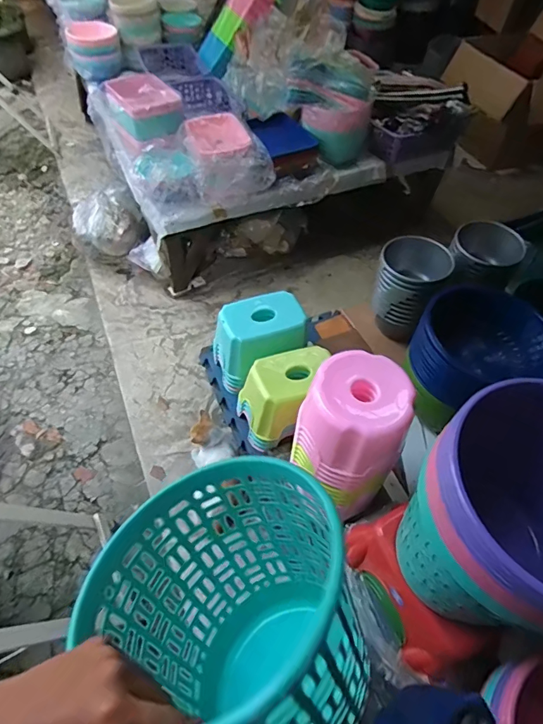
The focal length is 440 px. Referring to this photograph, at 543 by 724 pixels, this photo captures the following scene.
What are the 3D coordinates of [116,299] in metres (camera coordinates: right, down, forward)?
(-0.712, -0.290, 2.029)

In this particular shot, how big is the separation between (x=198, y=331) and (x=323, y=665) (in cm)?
166.9

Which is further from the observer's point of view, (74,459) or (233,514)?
(74,459)

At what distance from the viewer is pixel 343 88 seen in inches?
66.44

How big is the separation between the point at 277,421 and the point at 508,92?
2.243 metres

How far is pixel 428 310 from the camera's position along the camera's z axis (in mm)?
1077

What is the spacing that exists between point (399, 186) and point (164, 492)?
2.100m

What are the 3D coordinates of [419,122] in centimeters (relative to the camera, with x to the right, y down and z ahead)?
(61.2, -98.8, 182.0)

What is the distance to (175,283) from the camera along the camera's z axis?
2.014 meters

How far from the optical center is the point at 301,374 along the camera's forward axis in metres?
1.100

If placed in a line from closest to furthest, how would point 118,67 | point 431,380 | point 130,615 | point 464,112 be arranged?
1. point 130,615
2. point 431,380
3. point 464,112
4. point 118,67

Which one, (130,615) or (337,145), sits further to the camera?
(337,145)

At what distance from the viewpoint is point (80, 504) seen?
149.5 centimetres

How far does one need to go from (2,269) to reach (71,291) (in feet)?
1.316

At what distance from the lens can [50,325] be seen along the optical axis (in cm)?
194.3

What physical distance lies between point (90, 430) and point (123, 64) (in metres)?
1.891

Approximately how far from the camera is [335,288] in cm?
211.3

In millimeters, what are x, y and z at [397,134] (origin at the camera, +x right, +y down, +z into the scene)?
(520, -941, 1825)

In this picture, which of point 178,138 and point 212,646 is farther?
point 178,138

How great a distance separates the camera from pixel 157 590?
0.496m

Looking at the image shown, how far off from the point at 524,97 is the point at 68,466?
272.0 centimetres

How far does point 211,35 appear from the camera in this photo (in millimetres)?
2209

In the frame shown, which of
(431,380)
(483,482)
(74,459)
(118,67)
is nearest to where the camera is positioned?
(483,482)
